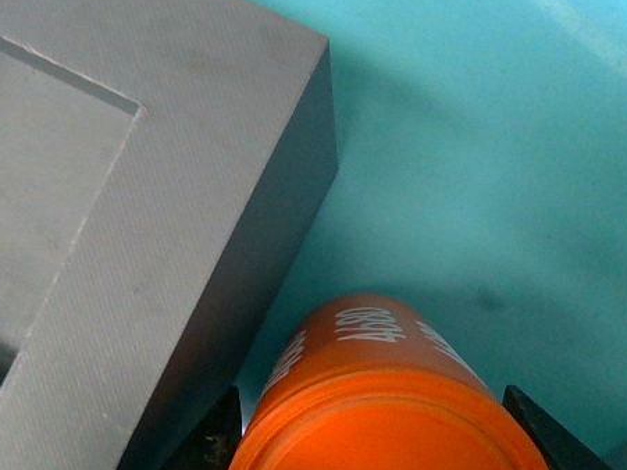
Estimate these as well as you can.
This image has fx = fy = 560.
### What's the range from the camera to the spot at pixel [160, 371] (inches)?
3.0 inches

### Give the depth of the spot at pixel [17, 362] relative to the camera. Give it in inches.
3.0 inches

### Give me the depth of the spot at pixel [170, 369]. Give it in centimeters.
7.9 centimeters

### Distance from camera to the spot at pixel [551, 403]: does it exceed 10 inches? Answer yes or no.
No

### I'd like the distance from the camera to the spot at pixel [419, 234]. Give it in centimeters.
15.2 centimeters

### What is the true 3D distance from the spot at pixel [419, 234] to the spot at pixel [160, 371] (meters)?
0.093 meters

